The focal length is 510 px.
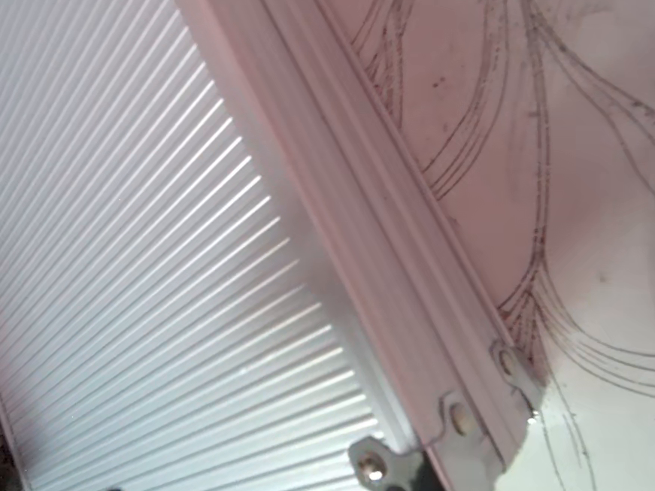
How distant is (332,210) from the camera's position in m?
0.113

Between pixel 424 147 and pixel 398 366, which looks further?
pixel 424 147

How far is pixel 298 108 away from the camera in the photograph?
0.123 metres

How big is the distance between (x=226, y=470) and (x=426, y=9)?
0.134m

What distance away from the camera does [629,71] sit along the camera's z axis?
13.2 cm

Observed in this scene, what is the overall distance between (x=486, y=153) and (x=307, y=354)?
0.077 metres

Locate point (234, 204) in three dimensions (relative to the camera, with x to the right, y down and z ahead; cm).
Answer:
(-2.3, -0.9, 12.0)

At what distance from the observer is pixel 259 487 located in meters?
0.129

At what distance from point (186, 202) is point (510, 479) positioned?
12.2 cm

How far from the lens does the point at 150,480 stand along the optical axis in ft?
0.515

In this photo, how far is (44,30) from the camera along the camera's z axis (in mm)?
153

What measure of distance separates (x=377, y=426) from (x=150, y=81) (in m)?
0.098

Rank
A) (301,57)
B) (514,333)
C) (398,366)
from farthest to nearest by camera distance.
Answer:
(514,333)
(301,57)
(398,366)

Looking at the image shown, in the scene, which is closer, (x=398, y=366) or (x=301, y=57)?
(x=398, y=366)

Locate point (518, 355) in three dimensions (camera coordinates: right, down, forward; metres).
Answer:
(0.051, 0.028, 0.152)

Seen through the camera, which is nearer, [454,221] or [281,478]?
[281,478]

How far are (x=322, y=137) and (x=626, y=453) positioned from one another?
0.109 meters

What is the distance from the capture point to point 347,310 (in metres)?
0.107

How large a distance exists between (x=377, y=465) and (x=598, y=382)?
7.1 cm

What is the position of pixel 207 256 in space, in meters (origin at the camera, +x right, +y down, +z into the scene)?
(-0.032, 0.002, 0.127)

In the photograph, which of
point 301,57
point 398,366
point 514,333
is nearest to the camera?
point 398,366

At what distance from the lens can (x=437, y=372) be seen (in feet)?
0.377

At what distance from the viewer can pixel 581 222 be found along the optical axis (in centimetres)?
14.2
